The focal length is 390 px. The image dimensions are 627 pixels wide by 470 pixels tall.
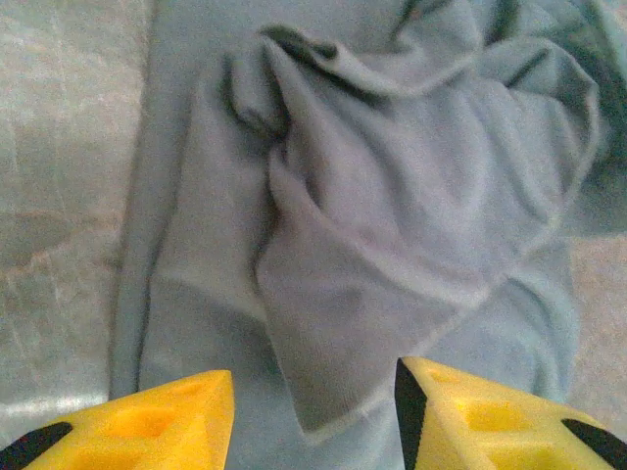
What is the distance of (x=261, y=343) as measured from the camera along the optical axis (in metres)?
0.143

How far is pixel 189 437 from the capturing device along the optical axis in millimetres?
65

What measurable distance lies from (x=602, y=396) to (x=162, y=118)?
0.466 metres

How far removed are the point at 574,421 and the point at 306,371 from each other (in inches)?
2.90

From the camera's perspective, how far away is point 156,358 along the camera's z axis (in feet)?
0.423

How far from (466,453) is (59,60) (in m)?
0.133

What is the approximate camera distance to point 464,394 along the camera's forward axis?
0.236 ft

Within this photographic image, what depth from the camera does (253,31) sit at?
0.135 meters

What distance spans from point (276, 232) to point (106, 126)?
6.3 cm

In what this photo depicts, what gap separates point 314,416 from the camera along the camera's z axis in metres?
0.119

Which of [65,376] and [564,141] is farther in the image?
[564,141]

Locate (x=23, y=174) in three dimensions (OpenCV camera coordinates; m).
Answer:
(-0.079, -0.017, 0.105)

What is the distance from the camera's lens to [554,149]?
168mm

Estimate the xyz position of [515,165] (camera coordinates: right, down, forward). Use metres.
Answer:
(0.083, -0.028, 0.153)

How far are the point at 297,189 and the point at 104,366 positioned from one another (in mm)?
85

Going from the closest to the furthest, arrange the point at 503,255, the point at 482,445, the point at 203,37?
the point at 482,445 → the point at 203,37 → the point at 503,255

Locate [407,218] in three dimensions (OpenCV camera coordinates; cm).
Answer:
(3.4, -0.6, 13.2)

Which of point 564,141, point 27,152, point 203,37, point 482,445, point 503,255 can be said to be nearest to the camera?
point 482,445

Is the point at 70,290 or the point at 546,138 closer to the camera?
the point at 70,290

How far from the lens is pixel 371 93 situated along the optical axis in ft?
0.433

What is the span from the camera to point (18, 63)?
102mm

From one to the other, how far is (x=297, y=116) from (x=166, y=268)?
0.220 feet
